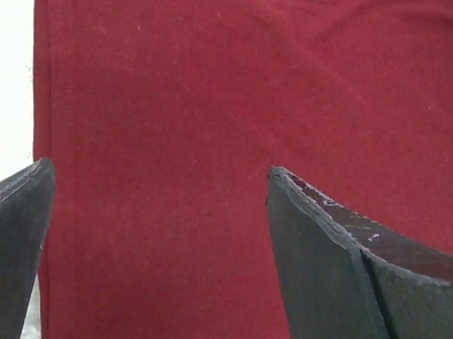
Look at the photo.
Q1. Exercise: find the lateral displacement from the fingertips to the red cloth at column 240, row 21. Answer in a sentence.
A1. The lateral shift required before the jaws line up with the red cloth is 0.055 m right.

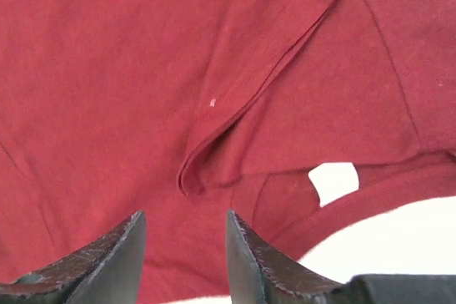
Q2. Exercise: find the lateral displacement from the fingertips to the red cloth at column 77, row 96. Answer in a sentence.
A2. The lateral shift required before the jaws line up with the red cloth is 0.087 m left.

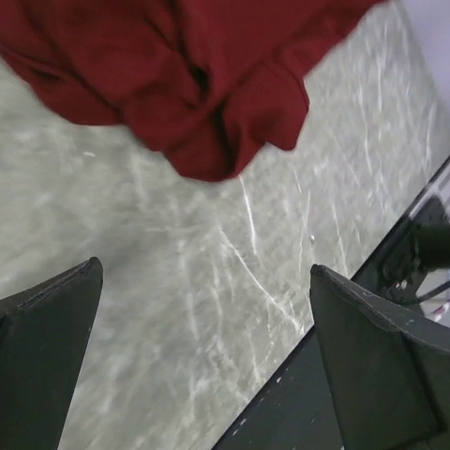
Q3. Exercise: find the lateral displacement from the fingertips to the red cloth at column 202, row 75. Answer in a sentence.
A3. The lateral shift required before the jaws line up with the red cloth is 0.009 m left.

